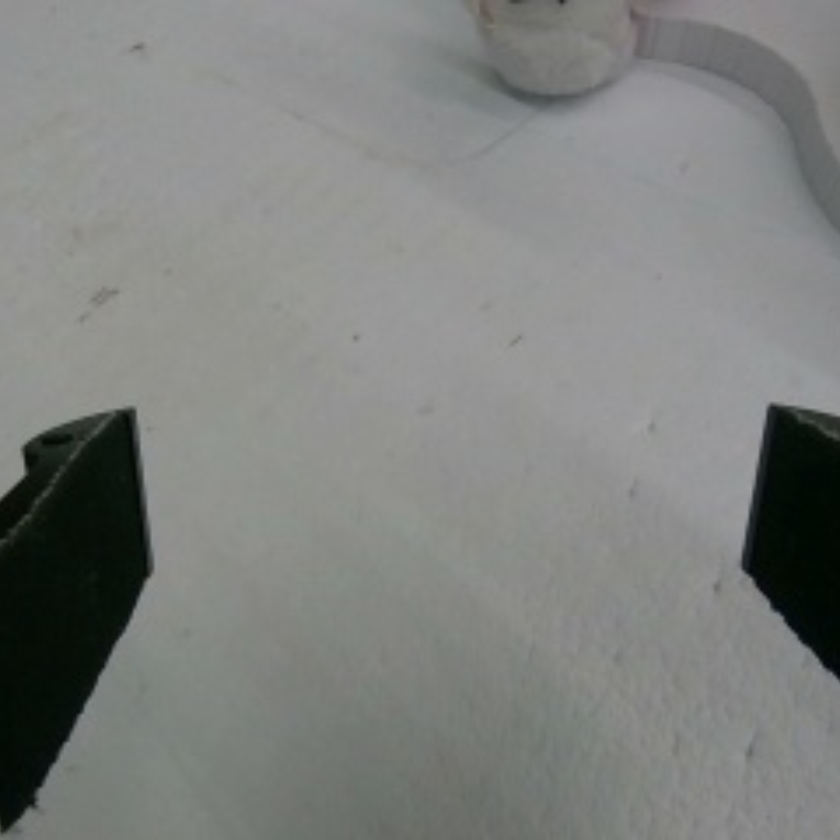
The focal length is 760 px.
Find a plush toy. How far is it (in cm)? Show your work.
Pixel: (561, 43)
Edges: (488, 47), (631, 47)
Size in the image = 631 - 488 = 143 px
Real size ≈ 4.9 cm
Distance = focal length × real size / size in the image = 760 × 4.9 / 143 = 26.0 cm
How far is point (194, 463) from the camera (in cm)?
19.4
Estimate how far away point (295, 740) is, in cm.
15.4
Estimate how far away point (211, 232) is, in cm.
24.4
